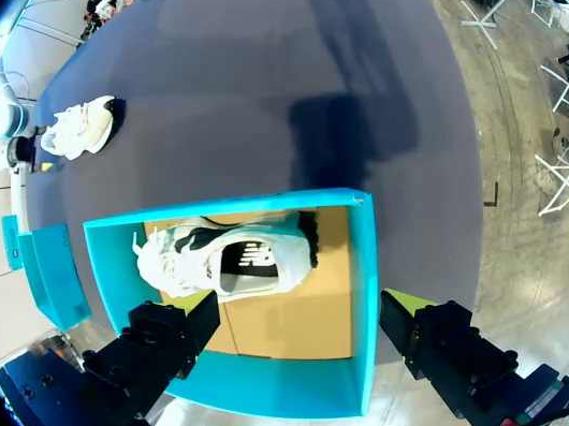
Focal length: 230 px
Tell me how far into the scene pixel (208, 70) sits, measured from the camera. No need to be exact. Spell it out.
thirty-two centimetres
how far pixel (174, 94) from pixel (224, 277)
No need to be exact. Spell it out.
thirty-two centimetres
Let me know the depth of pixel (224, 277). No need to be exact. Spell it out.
twenty-eight centimetres
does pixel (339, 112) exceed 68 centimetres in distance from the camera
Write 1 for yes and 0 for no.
0
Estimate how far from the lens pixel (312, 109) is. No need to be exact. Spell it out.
thirty centimetres
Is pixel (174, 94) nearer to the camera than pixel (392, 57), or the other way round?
pixel (392, 57)
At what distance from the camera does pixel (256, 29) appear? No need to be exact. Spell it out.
twenty-nine centimetres
